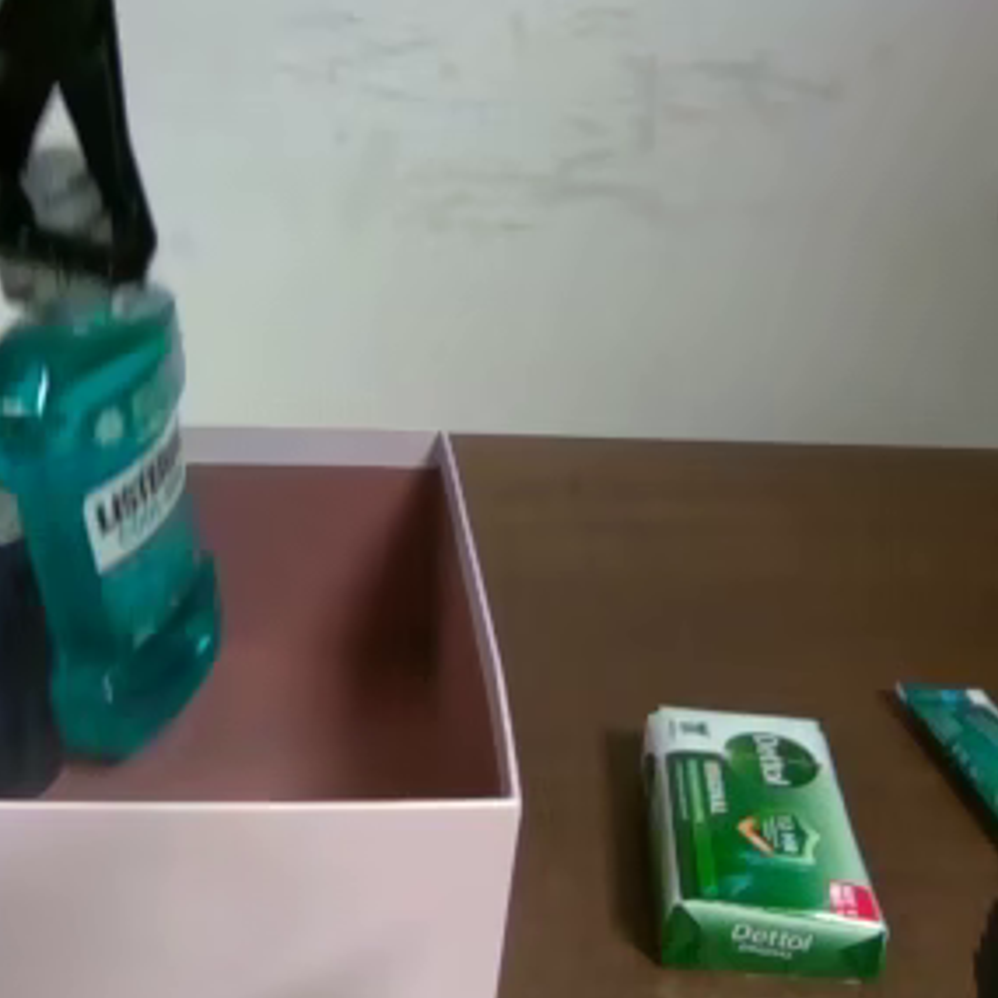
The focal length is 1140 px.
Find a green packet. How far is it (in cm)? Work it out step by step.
Position in the image: (758, 863)
Endpoints: (653, 842), (852, 842)
Span in the image = 852 − 653 = 199 px
Physical span ≈ 5.5 cm
Distance = focal length × physical span ÷ span in the image = 1140 × 5.5 ÷ 199 = 31.5 cm
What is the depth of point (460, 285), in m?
0.590
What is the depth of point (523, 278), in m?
0.587
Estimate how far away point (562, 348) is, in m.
0.606
